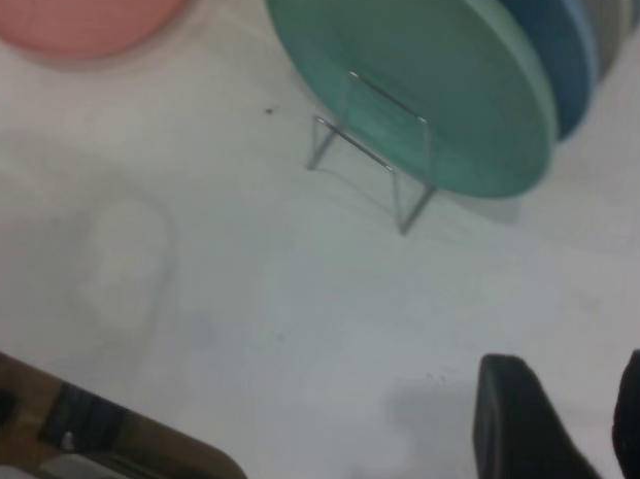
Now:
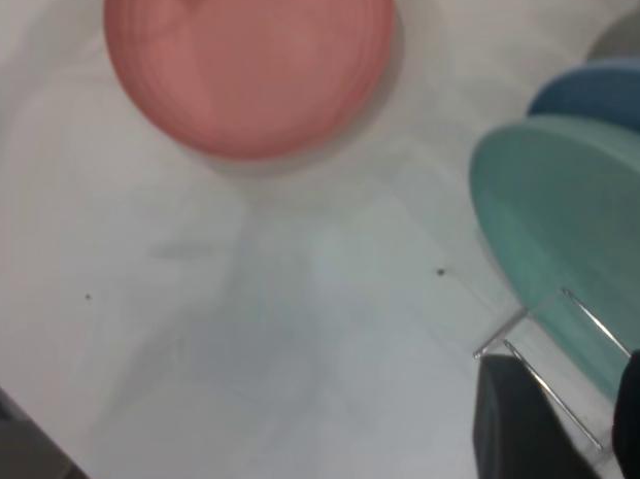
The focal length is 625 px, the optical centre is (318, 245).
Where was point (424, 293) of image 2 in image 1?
[258, 130]
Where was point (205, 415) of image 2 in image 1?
[91, 271]
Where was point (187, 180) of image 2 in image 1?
[22, 77]
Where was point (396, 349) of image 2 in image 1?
[244, 180]
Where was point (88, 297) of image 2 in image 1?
out of view
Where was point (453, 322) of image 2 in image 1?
[286, 148]
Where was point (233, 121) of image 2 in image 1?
[55, 15]
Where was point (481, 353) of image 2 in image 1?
[312, 167]
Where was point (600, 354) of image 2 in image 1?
[396, 142]
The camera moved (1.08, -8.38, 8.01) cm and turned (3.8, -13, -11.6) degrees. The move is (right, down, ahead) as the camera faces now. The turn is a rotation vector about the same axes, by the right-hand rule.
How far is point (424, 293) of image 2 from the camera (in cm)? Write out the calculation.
In image 1: (258, 130)
Lens distortion: small
Corrected for the turn = (258, 130) rotated by (-3.8, 13, 11.6) degrees = (420, 176)
Shift in y = 176 - 293 = -117 px
Pixels from centre = 176 - 245 = -69 px
Depth = (focal length * move down - pixels from centre * move ahead) / shift = (625 * (-8.38) - (-69) * 8.01) / (-117) = (-5237.5 - (-552.69)) / (-117) = -4684.81 / (-117) = 40.0 cm
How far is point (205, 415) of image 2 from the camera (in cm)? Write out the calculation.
In image 1: (91, 271)
Lens distortion: small
Corrected for the turn = (91, 271) rotated by (-3.8, 13, 11.6) degrees = (236, 280)
Shift in y = 280 - 415 = -135 px
Pixels from centre = 280 - 245 = 35 px
Depth = (focal length * move down - pixels from centre * move ahead) / shift = (625 * (-8.38) - 35 * 8.01) / (-135) = (-5237.5 - 280.35) / (-135) = -5517.85 / (-135) = 40.9 cm
